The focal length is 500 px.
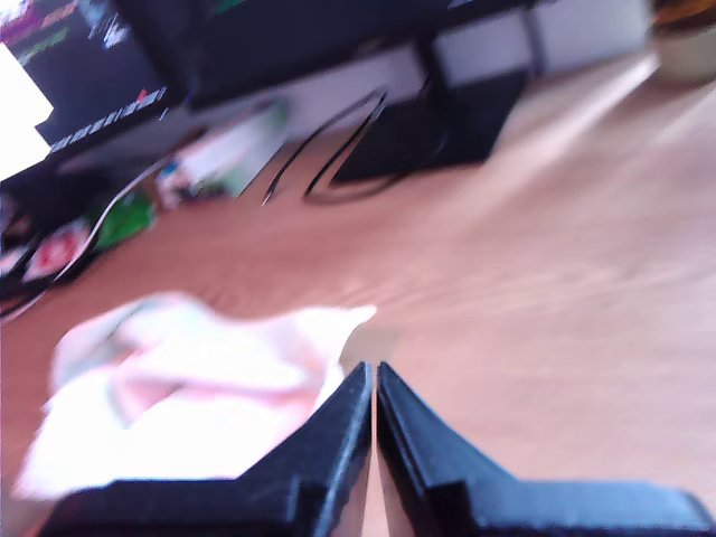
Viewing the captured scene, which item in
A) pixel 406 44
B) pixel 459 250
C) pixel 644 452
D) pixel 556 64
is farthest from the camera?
pixel 556 64

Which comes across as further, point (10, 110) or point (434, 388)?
point (10, 110)

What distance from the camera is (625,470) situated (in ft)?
0.672

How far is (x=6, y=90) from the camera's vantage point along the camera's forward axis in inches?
23.07

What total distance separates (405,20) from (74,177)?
22.67 inches

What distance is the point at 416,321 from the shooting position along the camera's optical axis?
326 millimetres

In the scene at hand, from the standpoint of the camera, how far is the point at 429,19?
0.424 metres

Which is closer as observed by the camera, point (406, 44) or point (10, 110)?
point (406, 44)

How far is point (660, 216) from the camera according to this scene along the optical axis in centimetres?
30.4

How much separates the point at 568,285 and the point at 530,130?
210mm

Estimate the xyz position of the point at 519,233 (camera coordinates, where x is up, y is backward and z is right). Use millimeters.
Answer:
(26, -349, 106)

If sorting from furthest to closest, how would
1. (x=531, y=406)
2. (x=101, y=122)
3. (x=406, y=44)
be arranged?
(x=101, y=122) > (x=406, y=44) > (x=531, y=406)

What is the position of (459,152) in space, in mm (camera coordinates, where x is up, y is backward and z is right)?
(108, -462, 85)

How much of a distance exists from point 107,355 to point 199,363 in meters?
0.109

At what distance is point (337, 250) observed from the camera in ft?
1.433

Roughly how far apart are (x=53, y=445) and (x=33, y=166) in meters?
0.468

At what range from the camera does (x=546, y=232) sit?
0.338 metres

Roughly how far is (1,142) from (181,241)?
257 millimetres

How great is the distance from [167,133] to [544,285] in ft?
2.202

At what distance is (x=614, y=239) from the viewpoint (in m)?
0.306

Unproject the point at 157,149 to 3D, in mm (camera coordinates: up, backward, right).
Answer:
(192, -801, -328)

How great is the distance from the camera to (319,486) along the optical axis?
0.067 metres

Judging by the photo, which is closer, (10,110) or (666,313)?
(666,313)
